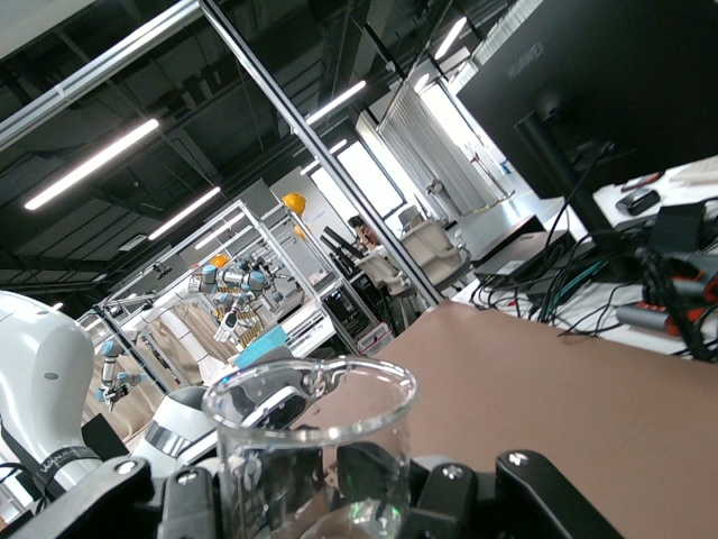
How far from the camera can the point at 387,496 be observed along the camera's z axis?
0.319ft

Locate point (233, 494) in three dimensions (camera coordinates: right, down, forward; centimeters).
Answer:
(-2.8, 5.0, 9.6)

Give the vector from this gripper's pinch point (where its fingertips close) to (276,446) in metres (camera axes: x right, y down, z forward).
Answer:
(-0.007, -0.024, -0.074)

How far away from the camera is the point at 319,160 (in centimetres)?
129.1

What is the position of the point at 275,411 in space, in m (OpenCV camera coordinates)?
(-0.024, 0.039, 0.119)

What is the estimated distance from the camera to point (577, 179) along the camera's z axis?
0.73m

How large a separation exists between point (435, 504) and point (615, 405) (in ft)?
1.64

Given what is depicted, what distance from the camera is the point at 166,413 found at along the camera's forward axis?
1.571ft

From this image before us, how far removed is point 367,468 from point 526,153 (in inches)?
36.65

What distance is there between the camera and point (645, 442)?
0.43 metres

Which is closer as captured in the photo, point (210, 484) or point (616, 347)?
point (210, 484)

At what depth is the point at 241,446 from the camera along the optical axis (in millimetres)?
92

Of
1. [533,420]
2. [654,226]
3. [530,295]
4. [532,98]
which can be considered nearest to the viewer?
[533,420]

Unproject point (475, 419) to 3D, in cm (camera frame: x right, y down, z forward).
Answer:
(17.7, 23.2, 67.7)

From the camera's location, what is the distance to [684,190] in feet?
2.96

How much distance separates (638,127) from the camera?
64.3 cm

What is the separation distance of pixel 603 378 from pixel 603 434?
98mm

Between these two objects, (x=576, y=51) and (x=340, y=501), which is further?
(x=576, y=51)

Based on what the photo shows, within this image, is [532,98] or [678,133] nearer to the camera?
[678,133]

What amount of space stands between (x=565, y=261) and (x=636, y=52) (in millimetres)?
441

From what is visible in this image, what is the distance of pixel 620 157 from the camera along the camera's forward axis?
2.333ft

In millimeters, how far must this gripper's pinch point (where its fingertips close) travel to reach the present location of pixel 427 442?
599

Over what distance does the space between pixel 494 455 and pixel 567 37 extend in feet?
1.99

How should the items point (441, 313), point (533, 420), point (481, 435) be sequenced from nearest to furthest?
point (533, 420)
point (481, 435)
point (441, 313)

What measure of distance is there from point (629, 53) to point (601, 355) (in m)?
0.41

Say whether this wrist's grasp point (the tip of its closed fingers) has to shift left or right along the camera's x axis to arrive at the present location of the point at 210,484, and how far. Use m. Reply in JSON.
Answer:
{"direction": "left", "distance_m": 0.027}

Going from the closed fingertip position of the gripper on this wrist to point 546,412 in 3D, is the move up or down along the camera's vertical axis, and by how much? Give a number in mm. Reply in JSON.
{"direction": "down", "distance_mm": 129}
